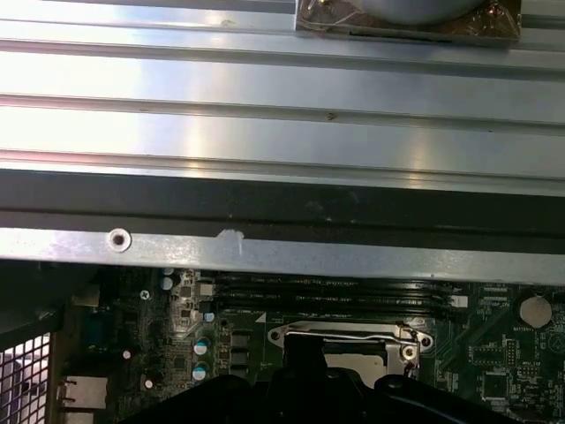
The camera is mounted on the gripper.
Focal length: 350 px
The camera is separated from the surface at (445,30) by 246 millimeters.
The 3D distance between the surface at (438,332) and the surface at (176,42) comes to 266 millimeters.
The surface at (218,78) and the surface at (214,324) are 170 millimeters apart.
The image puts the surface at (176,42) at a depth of 251 millimeters.
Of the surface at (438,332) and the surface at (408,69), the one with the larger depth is the surface at (408,69).
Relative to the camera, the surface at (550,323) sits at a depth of 220 millimeters.
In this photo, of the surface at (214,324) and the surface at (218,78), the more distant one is the surface at (218,78).
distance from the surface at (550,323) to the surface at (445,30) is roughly 209 millimeters
